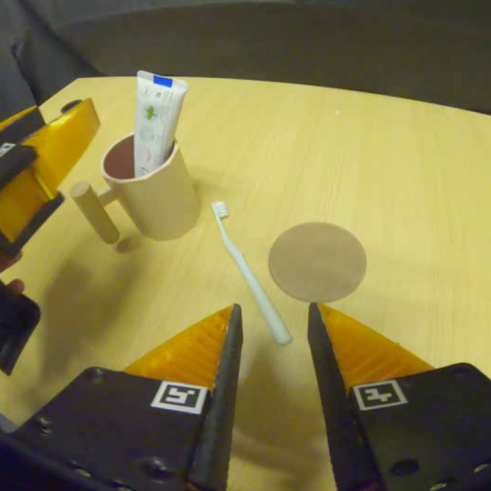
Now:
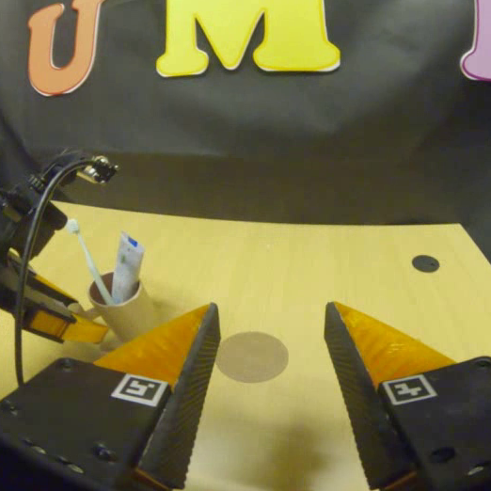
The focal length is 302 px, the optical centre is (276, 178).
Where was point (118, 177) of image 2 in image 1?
[155, 38]
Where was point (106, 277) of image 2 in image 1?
[127, 141]
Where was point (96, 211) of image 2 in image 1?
[127, 80]
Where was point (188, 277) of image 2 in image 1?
[236, 148]
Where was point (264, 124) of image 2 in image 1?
out of view
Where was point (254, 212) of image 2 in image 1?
[322, 78]
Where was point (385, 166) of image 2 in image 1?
[482, 43]
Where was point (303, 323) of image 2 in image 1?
[382, 215]
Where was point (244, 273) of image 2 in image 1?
[309, 145]
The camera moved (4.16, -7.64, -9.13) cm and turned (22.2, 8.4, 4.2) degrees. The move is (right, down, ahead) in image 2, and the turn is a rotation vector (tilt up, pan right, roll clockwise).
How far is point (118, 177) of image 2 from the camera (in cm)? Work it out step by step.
Match in image 1: (155, 38)
Lens distortion: too large to triangulate
Estimated depth ≈ 63.1 cm
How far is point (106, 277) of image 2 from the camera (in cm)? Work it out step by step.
Match in image 1: (127, 141)
Lens distortion: too large to triangulate
Estimated depth ≈ 33.3 cm
